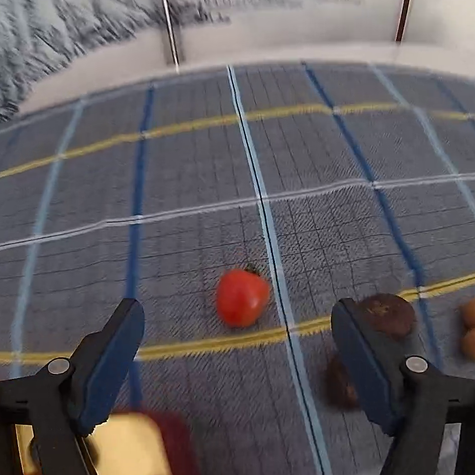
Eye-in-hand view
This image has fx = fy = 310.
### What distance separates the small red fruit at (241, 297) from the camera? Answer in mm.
175 mm.

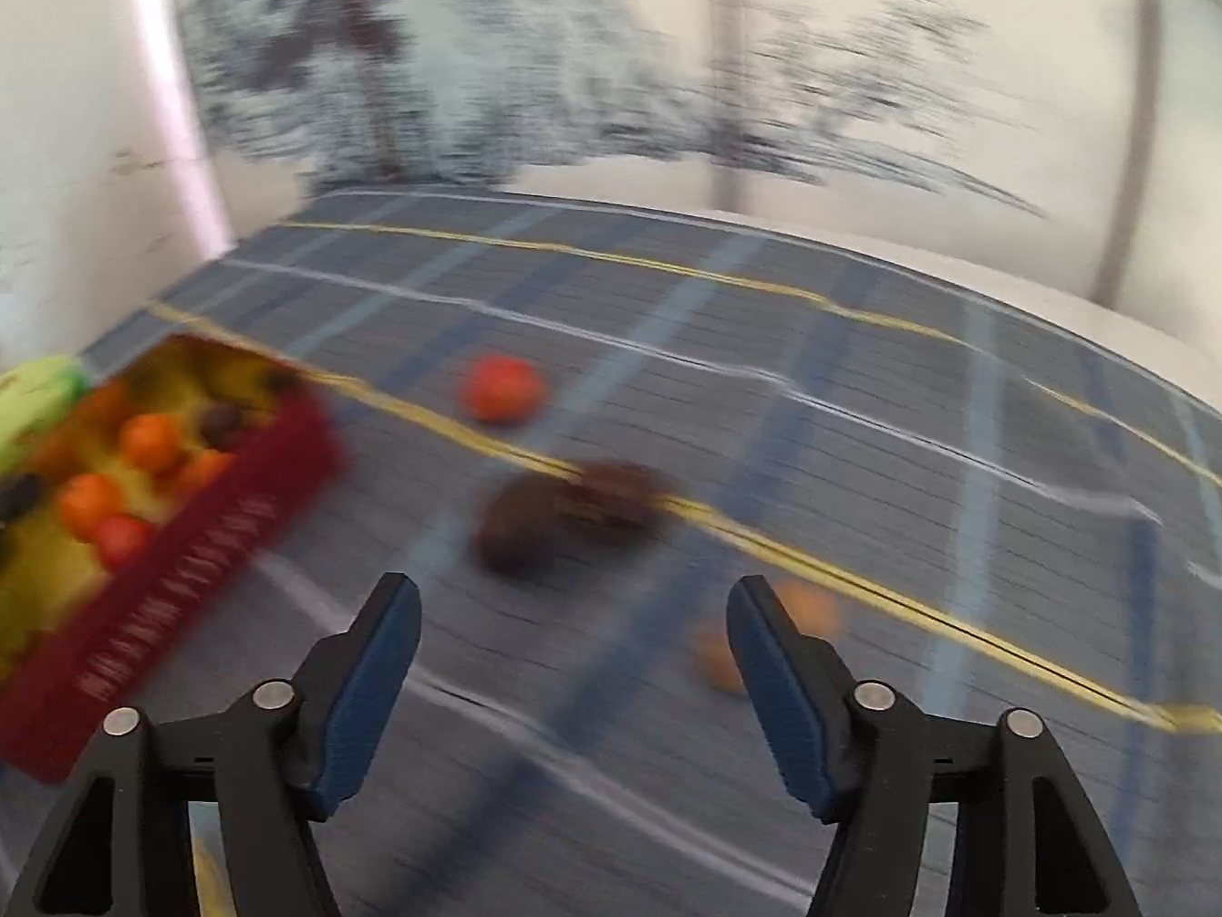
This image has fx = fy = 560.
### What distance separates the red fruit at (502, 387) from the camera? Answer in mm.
264 mm.

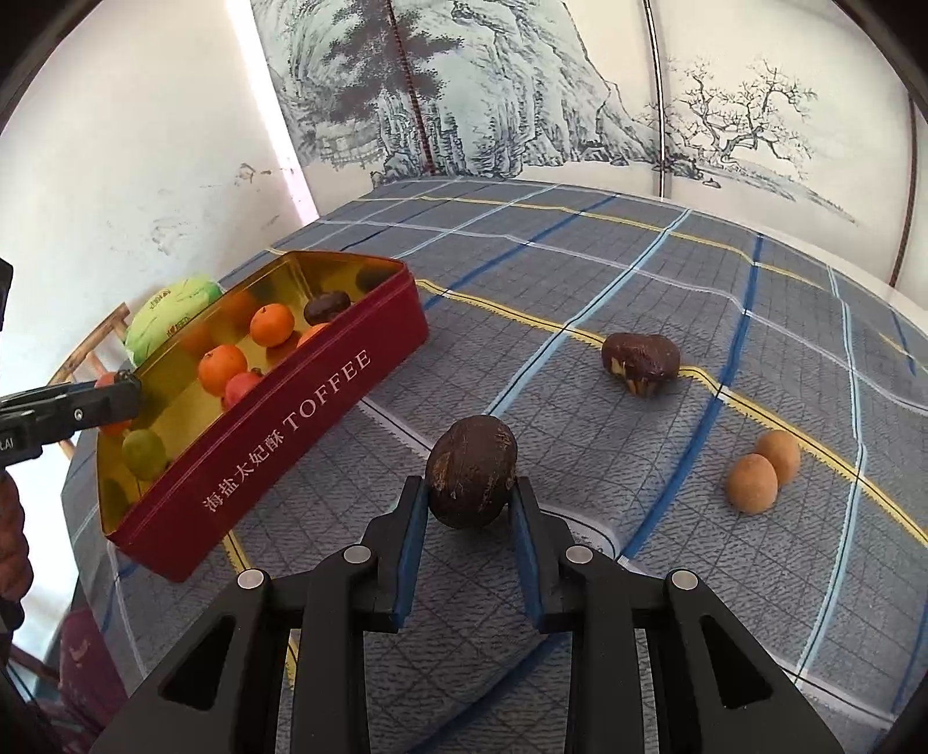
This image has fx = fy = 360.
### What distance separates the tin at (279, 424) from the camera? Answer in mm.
160 mm.

